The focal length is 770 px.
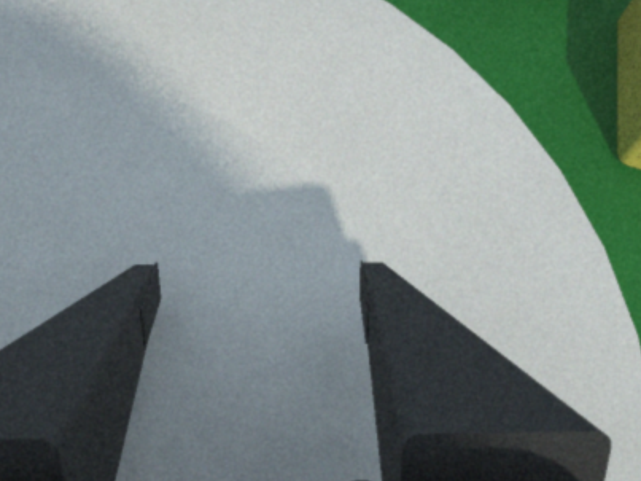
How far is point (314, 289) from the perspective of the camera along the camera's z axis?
183mm

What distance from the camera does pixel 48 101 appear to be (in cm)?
19.5

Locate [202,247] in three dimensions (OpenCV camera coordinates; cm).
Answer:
(-2.8, 0.2, 18.3)

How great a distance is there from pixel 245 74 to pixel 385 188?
0.050m

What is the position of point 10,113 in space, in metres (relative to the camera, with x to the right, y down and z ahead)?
(-0.079, -0.032, 0.191)

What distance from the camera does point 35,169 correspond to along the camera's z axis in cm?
18.5

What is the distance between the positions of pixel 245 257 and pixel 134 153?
4.0 cm

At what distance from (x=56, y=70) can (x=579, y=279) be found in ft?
0.468

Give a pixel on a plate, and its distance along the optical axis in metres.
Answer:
[183,148], 0.195 metres

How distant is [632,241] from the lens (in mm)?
211

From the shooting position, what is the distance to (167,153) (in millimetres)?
194

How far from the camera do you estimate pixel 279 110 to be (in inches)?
7.98

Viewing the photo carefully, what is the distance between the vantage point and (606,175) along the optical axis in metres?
0.220

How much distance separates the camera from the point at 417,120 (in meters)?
0.202
